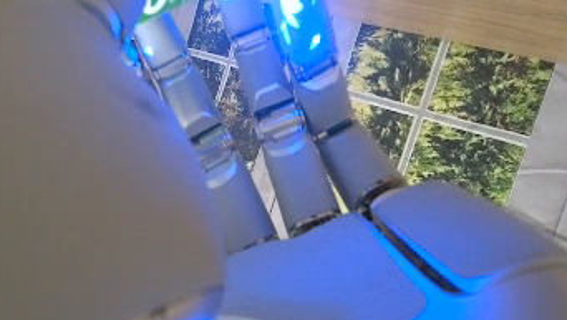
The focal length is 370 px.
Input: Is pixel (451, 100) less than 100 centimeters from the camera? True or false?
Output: True.
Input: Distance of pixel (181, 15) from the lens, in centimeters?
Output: It's 71.1 centimeters away.
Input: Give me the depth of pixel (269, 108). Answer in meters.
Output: About 0.142 meters.
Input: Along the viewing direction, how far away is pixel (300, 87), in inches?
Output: I'd say 5.6 inches.
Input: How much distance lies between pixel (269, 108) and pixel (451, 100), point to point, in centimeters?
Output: Roughly 40.6 centimeters.
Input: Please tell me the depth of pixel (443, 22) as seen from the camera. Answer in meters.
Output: Maybe 0.438 meters.
